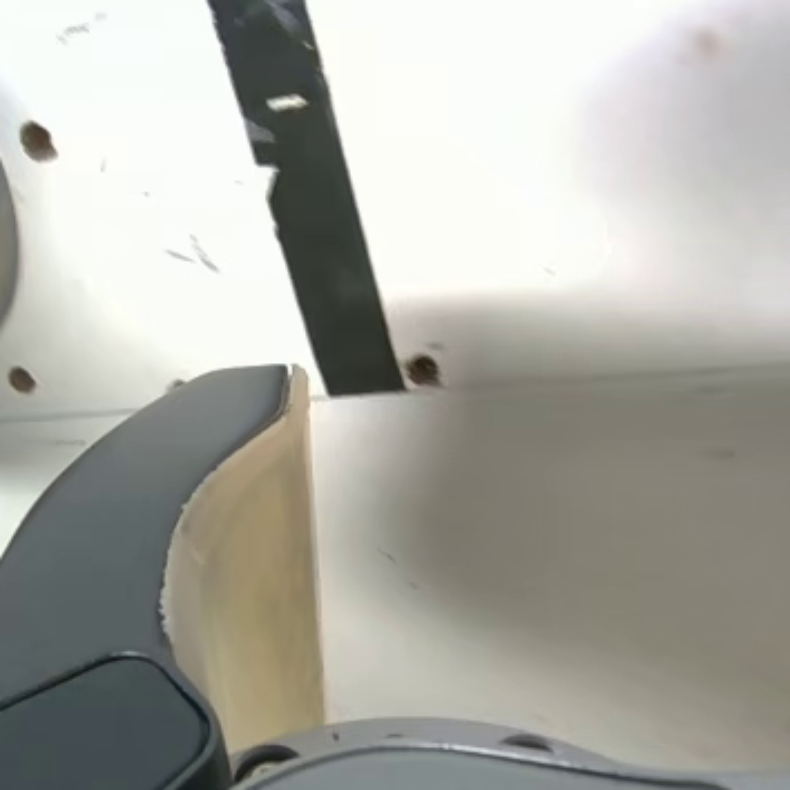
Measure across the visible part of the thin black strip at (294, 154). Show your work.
Real size ≈ 1.8 cm
Edge pixels: (263, 164), (340, 142)
Apparent size = √((340 - 263)² + (164 - 142)²) = 80 px
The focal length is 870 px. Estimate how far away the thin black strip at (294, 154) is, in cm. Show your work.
Depth = focal length × real size / apparent size = 870 × 1.8 / 80 = 19.6 cm
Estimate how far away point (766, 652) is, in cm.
21.5
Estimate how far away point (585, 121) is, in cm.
16.2
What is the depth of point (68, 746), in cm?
6.7
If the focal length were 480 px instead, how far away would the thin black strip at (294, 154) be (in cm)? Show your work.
Depth = focal length × real size / apparent size = 480 × 1.8 / 80 = 10.8 cm
